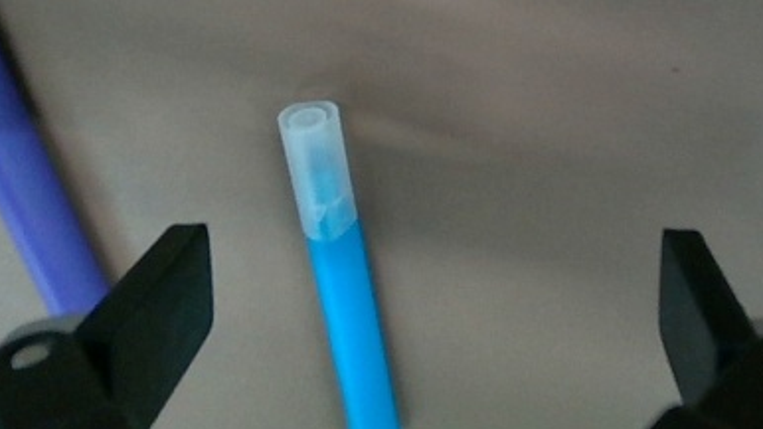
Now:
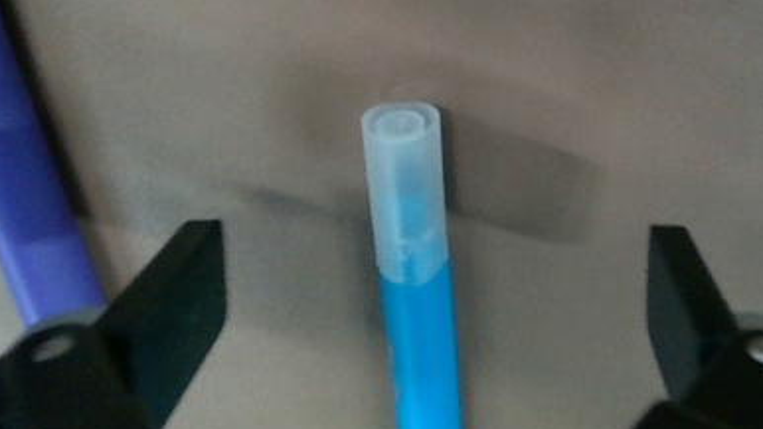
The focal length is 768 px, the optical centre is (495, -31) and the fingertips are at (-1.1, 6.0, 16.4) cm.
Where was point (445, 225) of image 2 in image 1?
[351, 191]
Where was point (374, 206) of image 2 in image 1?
[294, 180]
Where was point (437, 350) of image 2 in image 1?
[354, 290]
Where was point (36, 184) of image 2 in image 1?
[38, 183]
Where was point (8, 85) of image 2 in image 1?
[10, 108]
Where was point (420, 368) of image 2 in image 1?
[341, 304]
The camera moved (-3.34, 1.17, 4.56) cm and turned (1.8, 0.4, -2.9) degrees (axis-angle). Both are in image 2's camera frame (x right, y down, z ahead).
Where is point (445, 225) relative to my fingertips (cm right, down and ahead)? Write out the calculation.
Match in image 1: (351, 191)
Lens distortion: small
Without the rotation = (351, 191) rotated by (-1.8, -0.4, 2.9) degrees = (332, 210)
Parallax in x = 332 − 445 = -113 px
Pixels from centre = 332 − 495 = -163 px
Depth = (focal length × move right − pixels from centre × move ahead) / parallax = (768 × (-3.34) − (-163) × 4.56) / (-113) = (-2565.12 − (-743.28)) / (-113) = -1821.84 / (-113) = 16.1 cm
Right of the camera = (x − centre x) × depth / focal length = (445 − 495) × 16.1 / 768 = -1.0 cm
Down from the camera = (y − centre y) × depth / focal length = (225 − (-31)) × 16.1 / 768 = 5.4 cm
Offset = (right, down, depth) − fingertips = (-1.0, 5.4, 16.1) − (-1.1, 6.0, 16.4) = (0.1, -0.6, -0.3) cm
Is that point where the fingertips would close? yes
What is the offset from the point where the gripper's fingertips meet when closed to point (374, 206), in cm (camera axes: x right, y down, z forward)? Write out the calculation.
Match in image 1: (294, 180)
Lens distortion: small
Without the rotation = (294, 180) rotated by (-1.8, -0.4, 2.9) degrees = (275, 196)
Parallax in x = 275 − 374 = -99 px
Pixels from centre = 275 − 495 = -220 px
Depth = (focal length × move right − pixels from centre × move ahead) / parallax = (768 × (-3.34) − (-220) × 4.56) / (-99) = (-2565.12 − (-1003.2)) / (-99) = -1561.92 / (-99) = 15.8 cm
Right of the camera = (x − centre x) × depth / focal length = (374 − 495) × 15.8 / 768 = -2.5 cm
Down from the camera = (y − centre y) × depth / focal length = (206 − (-31)) × 15.8 / 768 = 4.9 cm
Offset = (right, down, depth) − fingertips = (-2.5, 4.9, 15.8) − (-1.1, 6.0, 16.4) = (-1.4, -1.1, -0.6) cm
Is that point where the fingertips would close? maybe
